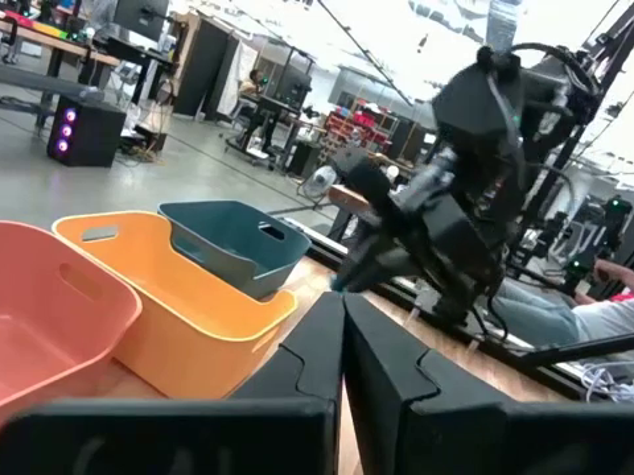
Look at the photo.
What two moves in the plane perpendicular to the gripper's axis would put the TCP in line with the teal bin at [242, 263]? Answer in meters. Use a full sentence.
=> The alignment correction needed for the teal bin at [242, 263] in the gripper's frame is 0.081 meters left and 0.121 meters down.
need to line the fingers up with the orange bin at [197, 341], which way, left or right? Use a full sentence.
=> Aligning the TCP with the orange bin at [197, 341] requires a shift to the left.
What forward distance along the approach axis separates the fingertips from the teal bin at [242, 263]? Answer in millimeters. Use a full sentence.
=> Along the tool axis, the teal bin at [242, 263] sits beyond the tool tip by 323 millimeters.
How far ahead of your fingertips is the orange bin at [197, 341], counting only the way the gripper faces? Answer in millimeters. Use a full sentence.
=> For the fingertips to be even with the orange bin at [197, 341], the arm must advance 163 millimeters.
